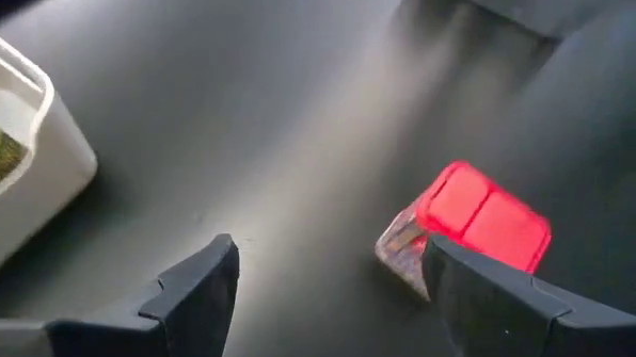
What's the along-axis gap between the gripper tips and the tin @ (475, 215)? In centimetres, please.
Looks like 7.7 cm.
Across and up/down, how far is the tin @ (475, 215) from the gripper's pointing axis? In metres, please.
Go 0.087 m right and 0.021 m down.
